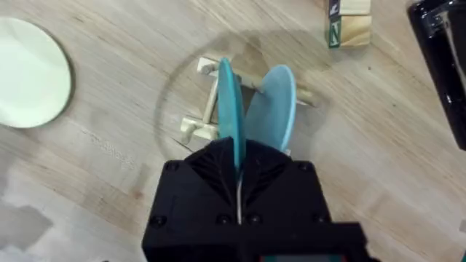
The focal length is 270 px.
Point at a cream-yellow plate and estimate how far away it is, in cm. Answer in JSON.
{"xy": [34, 66], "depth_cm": 28.2}
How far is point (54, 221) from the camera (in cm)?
32.9
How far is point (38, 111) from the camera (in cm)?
29.1
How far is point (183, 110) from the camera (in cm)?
30.2
